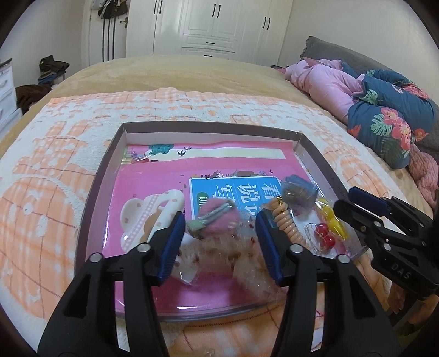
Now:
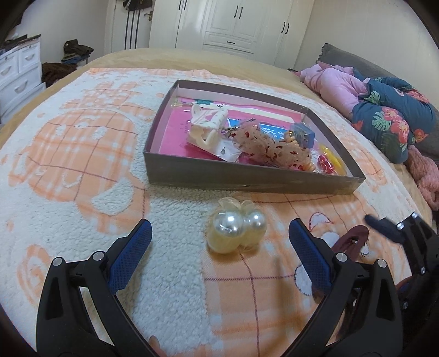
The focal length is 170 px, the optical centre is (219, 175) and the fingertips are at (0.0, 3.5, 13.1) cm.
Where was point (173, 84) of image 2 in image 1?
[118, 130]
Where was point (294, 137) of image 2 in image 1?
[285, 202]
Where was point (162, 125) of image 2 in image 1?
[100, 211]
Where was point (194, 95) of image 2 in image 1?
[149, 139]
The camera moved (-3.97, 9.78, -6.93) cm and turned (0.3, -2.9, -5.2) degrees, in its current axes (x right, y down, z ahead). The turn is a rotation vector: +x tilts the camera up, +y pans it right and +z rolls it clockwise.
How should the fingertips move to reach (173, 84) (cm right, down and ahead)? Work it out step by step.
Match in image 1: (118, 130)
Lens distortion: too large to triangulate
Depth: about 25.6 cm
Right of the camera: about -7.8 cm
Down from the camera: about -15.5 cm
From the fingertips = (right, down, depth) - fingertips = (-7.8, -15.5, 25.6) - (0.0, 3.5, 13.1) = (-7.8, -19.0, 12.5) cm
Would the fingertips close on that exact spot? no
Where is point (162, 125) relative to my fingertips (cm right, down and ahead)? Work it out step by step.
Match in image 1: (100, 211)
Lens distortion: too large to triangulate
Depth: about 20.3 cm
Right of the camera: about -7.3 cm
Down from the camera: about -6.4 cm
From the fingertips = (right, down, depth) - fingertips = (-7.3, -6.4, 20.3) - (0.0, 3.5, 13.1) = (-7.3, -9.9, 7.2) cm
Would the fingertips close on that exact spot? no
